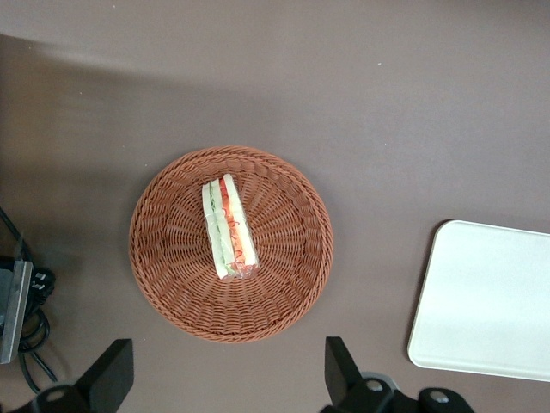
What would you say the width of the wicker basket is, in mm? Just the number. 289
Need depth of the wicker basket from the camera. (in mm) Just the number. 515
